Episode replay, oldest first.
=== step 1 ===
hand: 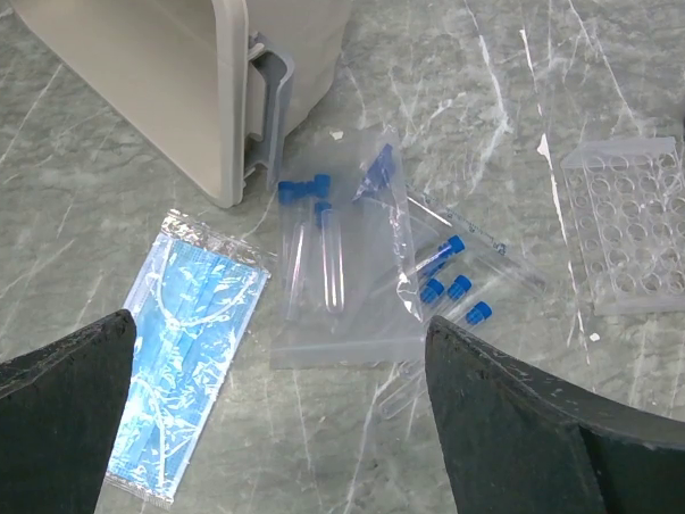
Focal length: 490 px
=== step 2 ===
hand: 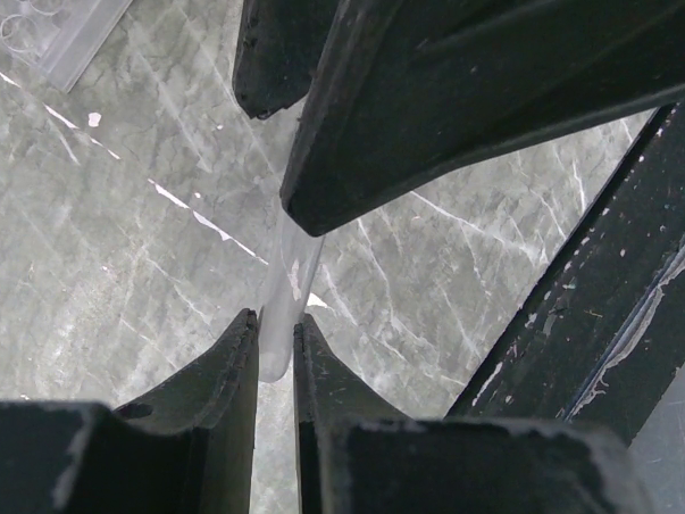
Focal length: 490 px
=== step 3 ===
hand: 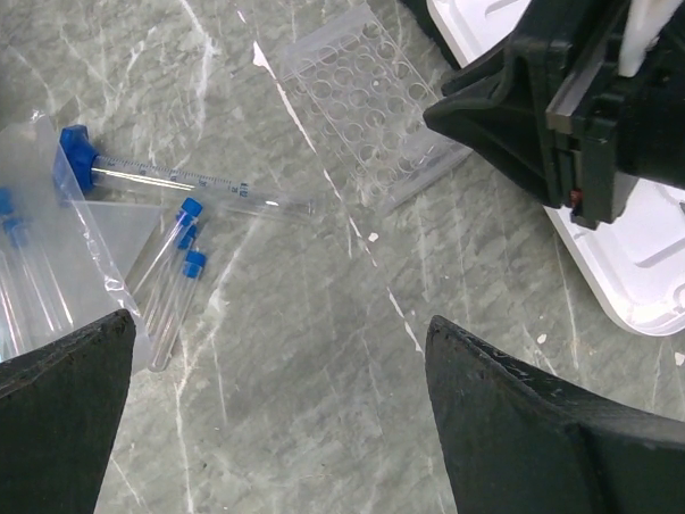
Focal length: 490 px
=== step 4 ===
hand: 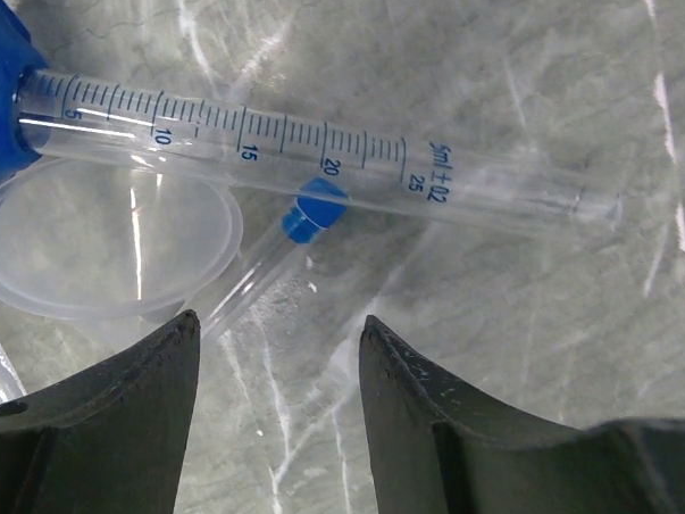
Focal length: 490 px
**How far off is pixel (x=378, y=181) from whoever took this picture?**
13.0 cm.

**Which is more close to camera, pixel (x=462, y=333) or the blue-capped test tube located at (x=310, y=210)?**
The blue-capped test tube located at (x=310, y=210).

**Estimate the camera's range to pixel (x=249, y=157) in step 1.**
33.5 cm.

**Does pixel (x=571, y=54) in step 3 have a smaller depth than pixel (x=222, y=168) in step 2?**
Yes.

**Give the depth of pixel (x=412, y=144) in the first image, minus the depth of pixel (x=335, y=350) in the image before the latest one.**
8.7 cm.

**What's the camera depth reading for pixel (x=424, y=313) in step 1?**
38.1 cm.

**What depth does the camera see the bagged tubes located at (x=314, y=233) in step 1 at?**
39.3 cm.

